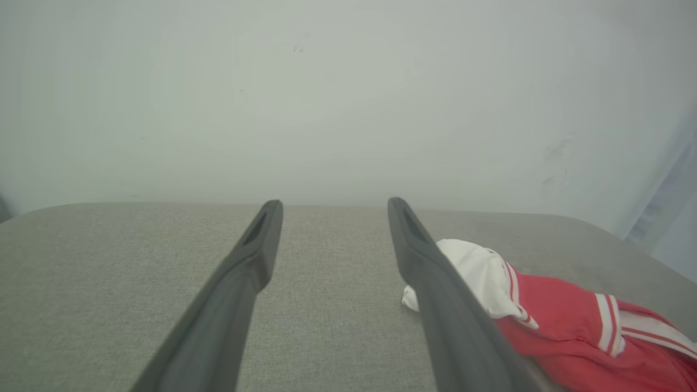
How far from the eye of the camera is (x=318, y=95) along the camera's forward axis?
22.59 inches

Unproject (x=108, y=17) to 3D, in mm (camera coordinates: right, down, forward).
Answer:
(-428, -307, 452)

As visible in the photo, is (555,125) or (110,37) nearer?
(110,37)

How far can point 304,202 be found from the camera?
2.219 feet

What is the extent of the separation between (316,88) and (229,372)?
56.8 centimetres

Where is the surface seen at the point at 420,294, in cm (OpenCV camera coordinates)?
(2.0, 3.0, 7.4)

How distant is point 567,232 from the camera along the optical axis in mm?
508

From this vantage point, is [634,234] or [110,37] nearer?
[110,37]

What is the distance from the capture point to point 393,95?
601 mm

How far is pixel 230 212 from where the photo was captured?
1.400 feet

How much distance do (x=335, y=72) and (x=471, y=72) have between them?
0.316 meters

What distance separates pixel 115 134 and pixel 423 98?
66.8 cm

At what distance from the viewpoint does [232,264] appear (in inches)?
2.93

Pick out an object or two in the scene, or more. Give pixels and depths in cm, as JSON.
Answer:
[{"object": "garment", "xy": [556, 322], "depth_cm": 22.6}]

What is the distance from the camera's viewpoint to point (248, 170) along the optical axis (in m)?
0.617

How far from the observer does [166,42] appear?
48.6 cm

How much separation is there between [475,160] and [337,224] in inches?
18.95

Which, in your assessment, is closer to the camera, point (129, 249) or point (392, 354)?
point (392, 354)
